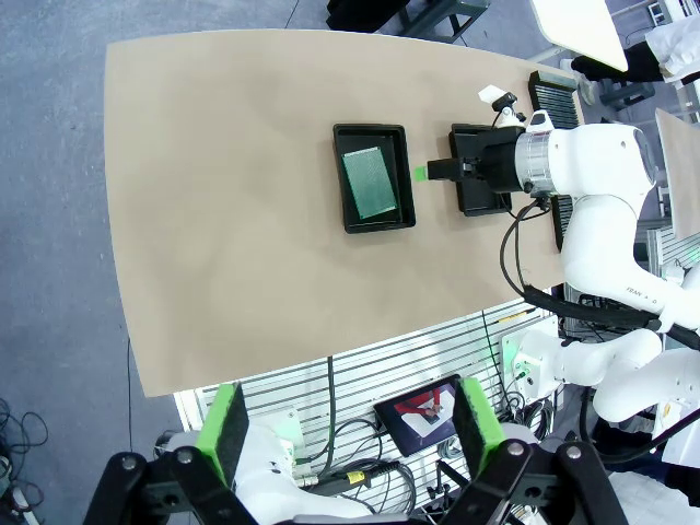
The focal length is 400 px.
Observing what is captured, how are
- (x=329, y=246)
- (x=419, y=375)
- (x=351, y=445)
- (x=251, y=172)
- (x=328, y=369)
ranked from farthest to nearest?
(x=419, y=375) → (x=351, y=445) → (x=328, y=369) → (x=329, y=246) → (x=251, y=172)

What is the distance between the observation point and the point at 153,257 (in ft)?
1.812

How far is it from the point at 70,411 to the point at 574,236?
1.666 meters

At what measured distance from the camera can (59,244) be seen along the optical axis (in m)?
1.158

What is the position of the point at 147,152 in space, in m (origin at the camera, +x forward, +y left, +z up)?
(0.540, 0.319, 0.179)

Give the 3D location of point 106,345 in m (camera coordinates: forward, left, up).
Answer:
(1.243, 0.905, -0.287)

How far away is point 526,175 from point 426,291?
0.340 metres

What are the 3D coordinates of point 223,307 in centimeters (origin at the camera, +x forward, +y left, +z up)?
(59.9, 20.2, -6.4)

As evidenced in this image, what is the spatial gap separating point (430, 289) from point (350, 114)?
0.364 m

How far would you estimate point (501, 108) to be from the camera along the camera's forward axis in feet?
1.637

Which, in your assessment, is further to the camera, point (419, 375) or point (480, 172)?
point (419, 375)

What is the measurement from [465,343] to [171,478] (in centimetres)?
94.6

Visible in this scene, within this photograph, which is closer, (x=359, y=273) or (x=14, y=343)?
(x=359, y=273)

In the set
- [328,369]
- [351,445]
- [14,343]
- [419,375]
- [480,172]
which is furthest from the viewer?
[14,343]

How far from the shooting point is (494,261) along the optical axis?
823mm

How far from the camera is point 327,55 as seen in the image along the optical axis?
25.82 inches

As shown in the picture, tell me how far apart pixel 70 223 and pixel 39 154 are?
0.309 m

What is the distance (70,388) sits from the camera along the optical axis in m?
1.180

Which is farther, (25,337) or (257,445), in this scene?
(25,337)

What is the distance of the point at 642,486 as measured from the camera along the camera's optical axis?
7.601ft

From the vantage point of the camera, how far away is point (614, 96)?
2.426 meters

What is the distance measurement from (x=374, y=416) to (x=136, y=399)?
0.985 m

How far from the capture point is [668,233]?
1.585 metres
